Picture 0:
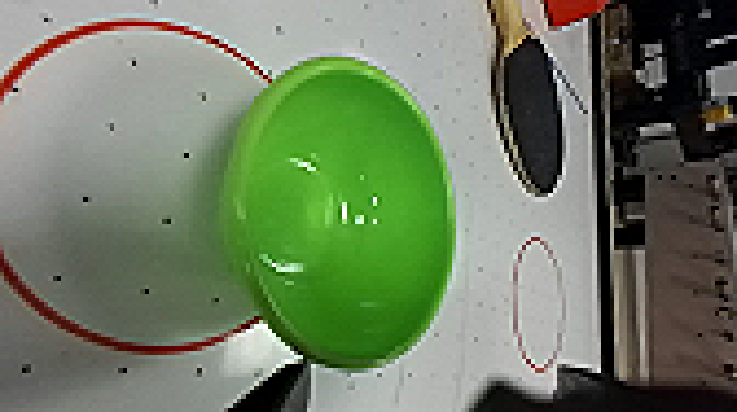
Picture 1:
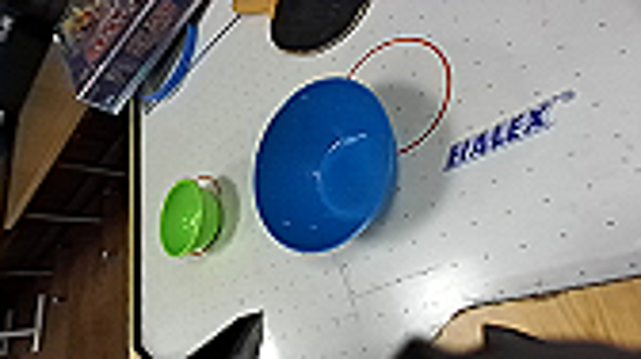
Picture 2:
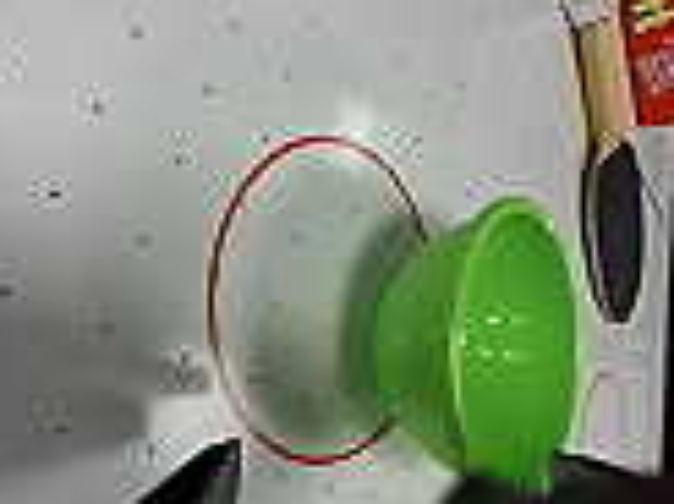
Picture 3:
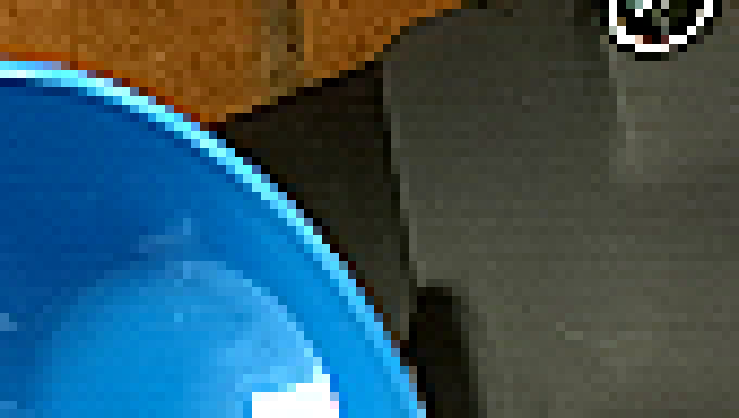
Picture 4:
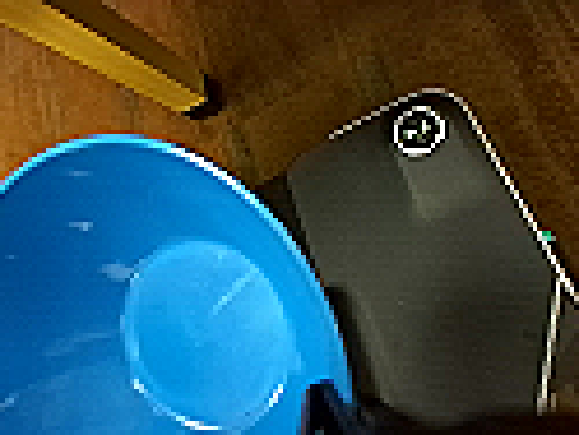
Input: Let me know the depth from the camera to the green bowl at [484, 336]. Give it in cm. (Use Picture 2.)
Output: 22.0 cm.
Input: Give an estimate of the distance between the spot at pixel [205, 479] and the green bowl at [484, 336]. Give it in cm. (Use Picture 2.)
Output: 15.3 cm.
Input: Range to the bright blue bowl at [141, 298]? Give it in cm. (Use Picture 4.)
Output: 20.7 cm.
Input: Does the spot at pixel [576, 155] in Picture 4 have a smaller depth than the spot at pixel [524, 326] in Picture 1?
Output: No.
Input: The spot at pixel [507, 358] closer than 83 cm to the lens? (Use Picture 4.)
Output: Yes.
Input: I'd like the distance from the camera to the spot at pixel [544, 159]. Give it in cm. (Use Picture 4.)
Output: 66.4 cm.
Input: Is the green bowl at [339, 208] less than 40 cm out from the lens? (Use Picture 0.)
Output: Yes.
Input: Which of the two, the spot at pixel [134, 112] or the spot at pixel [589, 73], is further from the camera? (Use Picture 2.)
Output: The spot at pixel [589, 73].
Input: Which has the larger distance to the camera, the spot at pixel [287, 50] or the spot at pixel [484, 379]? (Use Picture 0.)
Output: The spot at pixel [484, 379].
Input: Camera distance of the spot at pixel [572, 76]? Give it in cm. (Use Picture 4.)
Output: 65.8 cm.
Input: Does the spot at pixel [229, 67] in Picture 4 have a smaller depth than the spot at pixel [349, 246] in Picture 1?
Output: No.
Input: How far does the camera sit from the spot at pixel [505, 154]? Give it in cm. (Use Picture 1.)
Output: 26.1 cm.
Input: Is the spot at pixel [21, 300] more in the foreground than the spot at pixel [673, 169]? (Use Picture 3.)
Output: Yes.
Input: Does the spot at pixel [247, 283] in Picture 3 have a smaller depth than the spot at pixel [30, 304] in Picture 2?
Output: No.
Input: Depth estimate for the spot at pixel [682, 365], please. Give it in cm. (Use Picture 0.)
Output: 140.7 cm.
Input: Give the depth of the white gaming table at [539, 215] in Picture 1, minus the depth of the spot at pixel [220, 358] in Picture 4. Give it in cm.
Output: 4.9 cm.
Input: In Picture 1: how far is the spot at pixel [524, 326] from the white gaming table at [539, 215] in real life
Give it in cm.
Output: 7.5 cm.
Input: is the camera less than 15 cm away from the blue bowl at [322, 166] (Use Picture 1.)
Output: No.
